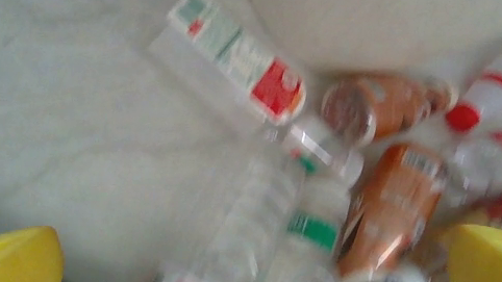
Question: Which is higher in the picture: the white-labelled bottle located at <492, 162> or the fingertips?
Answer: In the picture, the white-labelled bottle located at <492, 162> appears higher than the fingertips.

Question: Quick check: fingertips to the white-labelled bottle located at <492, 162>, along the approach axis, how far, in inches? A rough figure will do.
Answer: That'd be 10 inches.

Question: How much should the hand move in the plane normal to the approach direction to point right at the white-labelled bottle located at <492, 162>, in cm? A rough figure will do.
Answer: Shift 23 centimetres to the right and 16 centimetres down.

